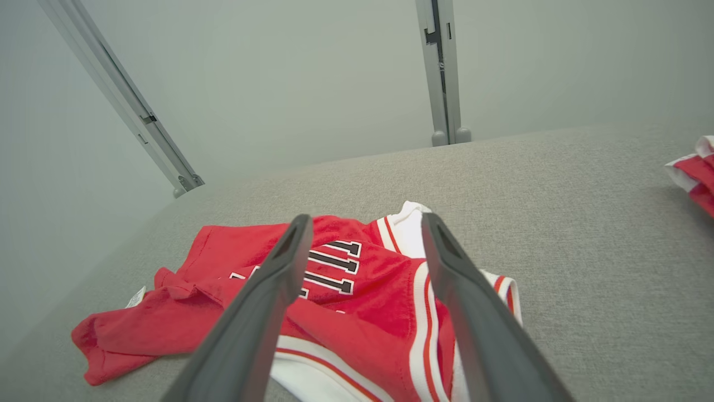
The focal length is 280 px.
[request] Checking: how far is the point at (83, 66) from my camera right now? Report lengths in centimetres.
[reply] Approx. 79.4 cm.
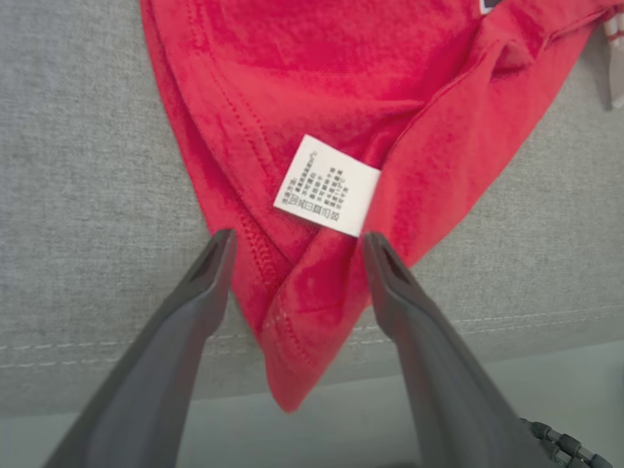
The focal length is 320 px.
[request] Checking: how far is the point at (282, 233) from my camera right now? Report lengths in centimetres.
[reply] Approx. 11.2 cm.
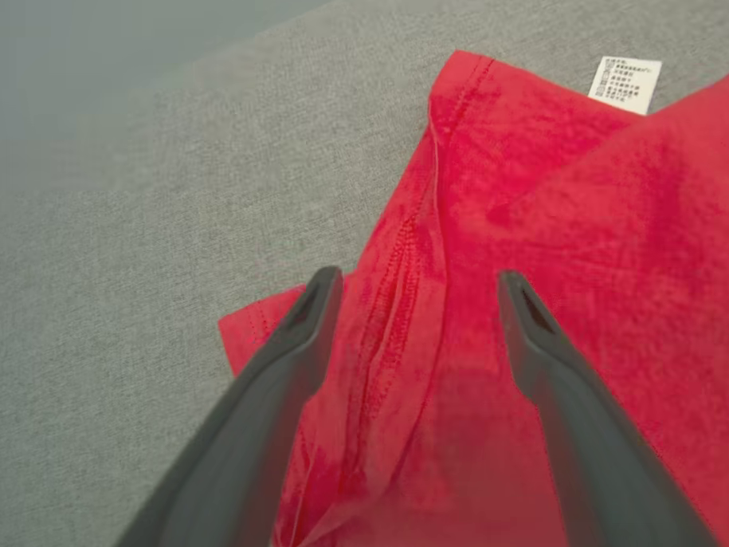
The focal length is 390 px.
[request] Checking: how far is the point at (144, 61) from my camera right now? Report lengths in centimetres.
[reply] Approx. 43.0 cm.
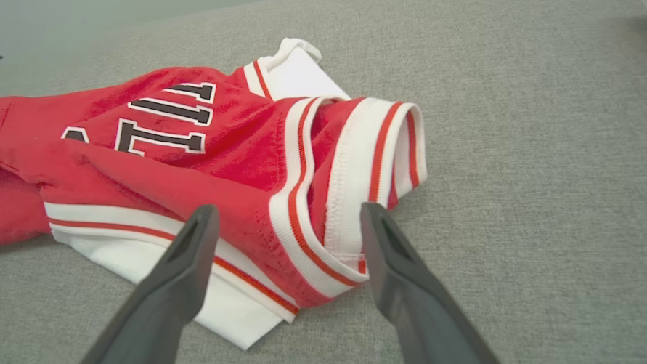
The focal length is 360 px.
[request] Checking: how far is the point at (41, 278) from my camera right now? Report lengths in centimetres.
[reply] Approx. 20.2 cm.
